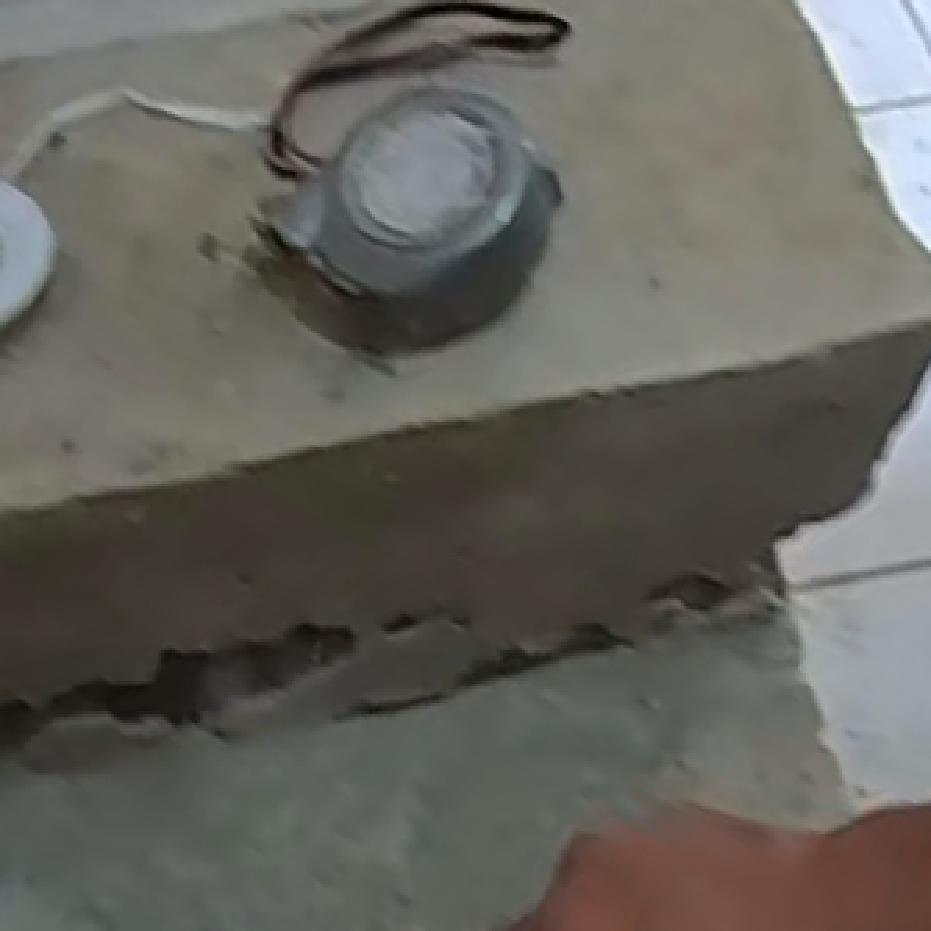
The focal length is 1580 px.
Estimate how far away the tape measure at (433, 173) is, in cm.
43.8
